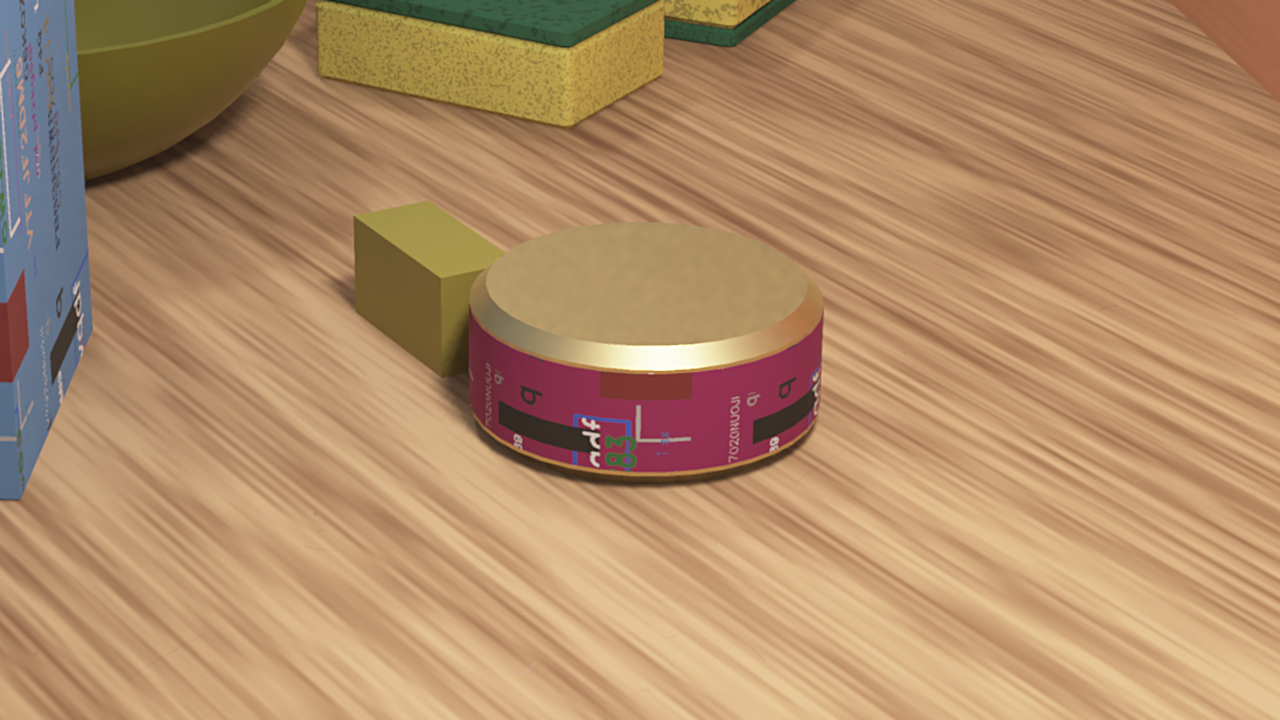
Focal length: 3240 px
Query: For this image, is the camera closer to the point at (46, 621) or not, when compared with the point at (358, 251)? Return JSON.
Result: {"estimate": true}
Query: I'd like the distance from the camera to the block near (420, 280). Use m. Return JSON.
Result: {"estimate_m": 0.805}
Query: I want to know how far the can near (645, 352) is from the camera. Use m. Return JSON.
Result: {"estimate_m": 0.739}
